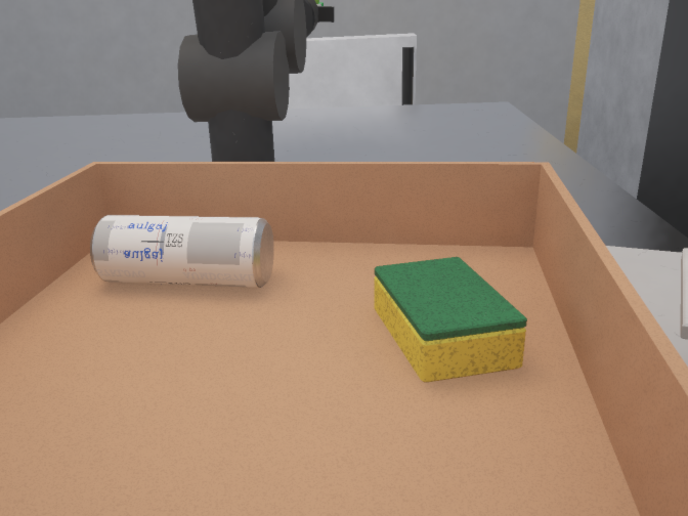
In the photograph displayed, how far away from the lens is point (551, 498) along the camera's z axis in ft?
0.935

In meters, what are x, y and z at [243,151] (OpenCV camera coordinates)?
(-0.100, -0.106, 0.626)

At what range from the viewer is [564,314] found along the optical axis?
0.426 meters

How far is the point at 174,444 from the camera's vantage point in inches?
12.52

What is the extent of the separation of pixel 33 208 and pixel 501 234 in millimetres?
379

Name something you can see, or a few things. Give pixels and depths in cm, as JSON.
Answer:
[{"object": "can", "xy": [183, 250], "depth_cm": 46.2}, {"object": "sponge", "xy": [448, 319], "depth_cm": 36.6}]

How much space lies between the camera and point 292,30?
63.3cm

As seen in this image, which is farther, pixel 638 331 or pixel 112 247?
pixel 112 247

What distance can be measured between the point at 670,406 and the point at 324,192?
0.356 metres

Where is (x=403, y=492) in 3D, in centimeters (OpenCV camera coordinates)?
(2.7, 10.5, 28.8)

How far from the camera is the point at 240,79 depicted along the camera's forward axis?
0.588 meters

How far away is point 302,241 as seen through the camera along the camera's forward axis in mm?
575

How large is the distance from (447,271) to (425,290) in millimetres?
33

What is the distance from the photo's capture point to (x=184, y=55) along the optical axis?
0.593m

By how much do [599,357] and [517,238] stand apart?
0.719 feet

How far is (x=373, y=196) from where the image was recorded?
55.0 centimetres
